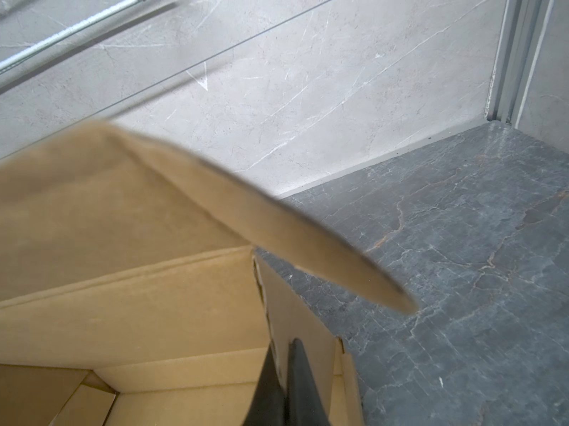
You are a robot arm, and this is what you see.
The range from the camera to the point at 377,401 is 8 inches.
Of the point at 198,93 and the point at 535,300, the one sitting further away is the point at 198,93.
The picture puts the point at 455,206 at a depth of 12 inches.
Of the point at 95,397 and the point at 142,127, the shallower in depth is the point at 95,397.
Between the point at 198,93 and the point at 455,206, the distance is 15 inches.
